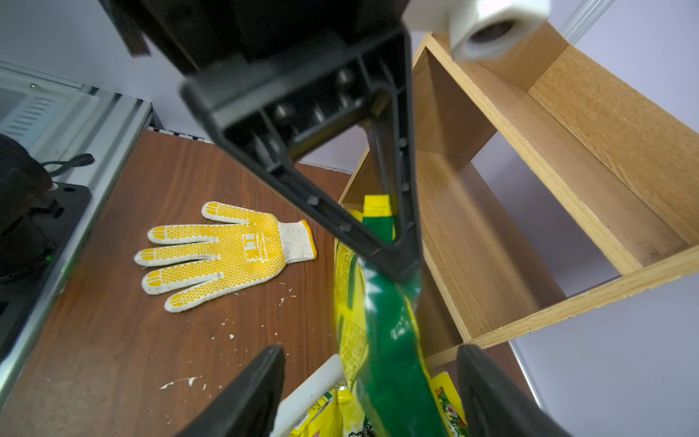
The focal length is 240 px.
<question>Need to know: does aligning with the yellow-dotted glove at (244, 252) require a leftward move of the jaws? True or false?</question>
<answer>true</answer>
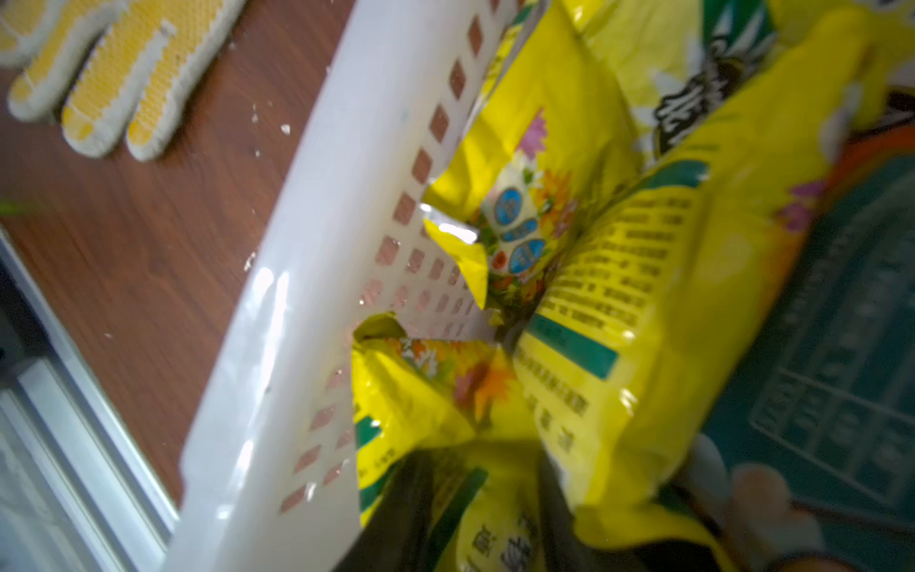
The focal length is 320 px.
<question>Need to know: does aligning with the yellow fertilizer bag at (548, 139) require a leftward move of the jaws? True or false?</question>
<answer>false</answer>
